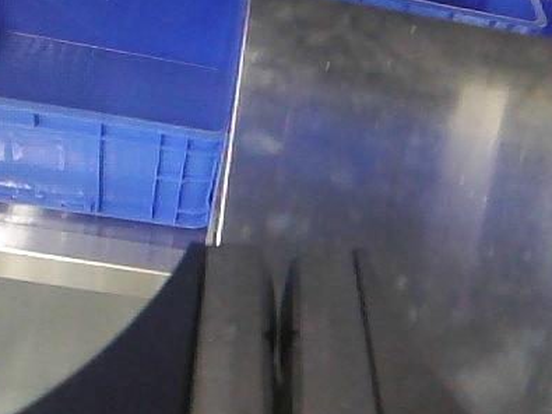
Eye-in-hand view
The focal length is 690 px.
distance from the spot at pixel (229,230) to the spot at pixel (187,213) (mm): 479
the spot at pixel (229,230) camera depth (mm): 356
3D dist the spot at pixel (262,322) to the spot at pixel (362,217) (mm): 285
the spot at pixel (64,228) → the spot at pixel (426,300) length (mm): 558
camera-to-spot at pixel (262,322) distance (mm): 100
